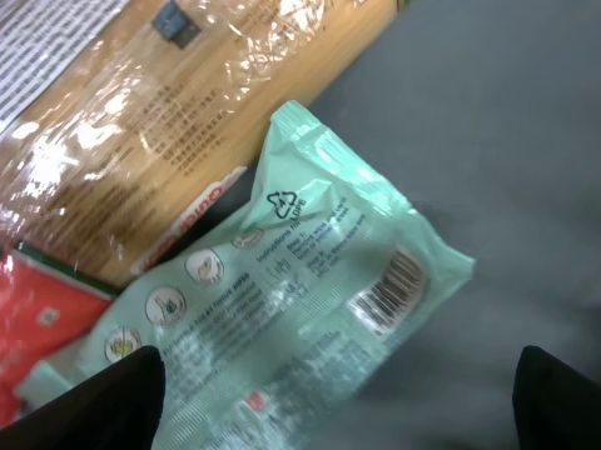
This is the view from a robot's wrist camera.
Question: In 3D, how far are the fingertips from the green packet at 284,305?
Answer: My estimate: 3.8 centimeters.

